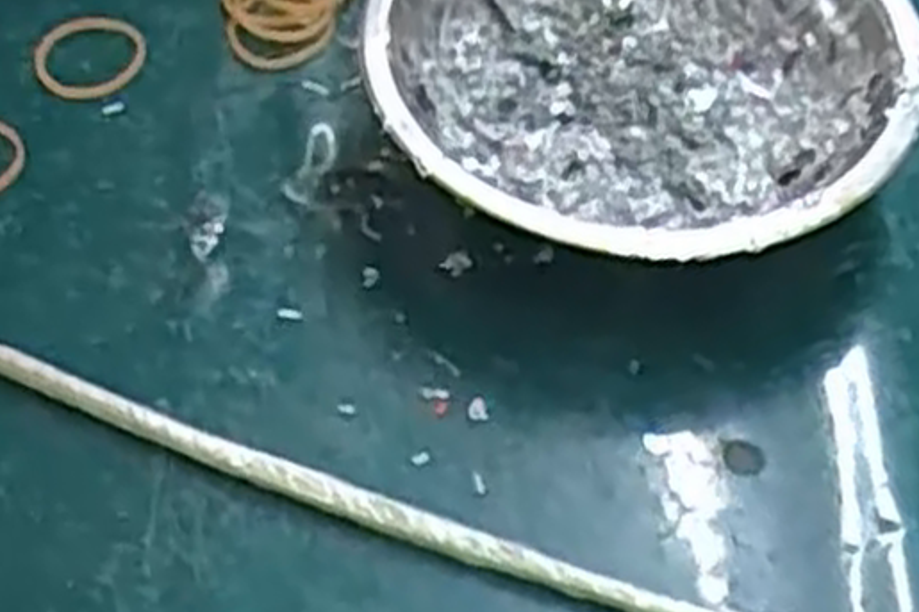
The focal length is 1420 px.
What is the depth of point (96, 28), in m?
0.39
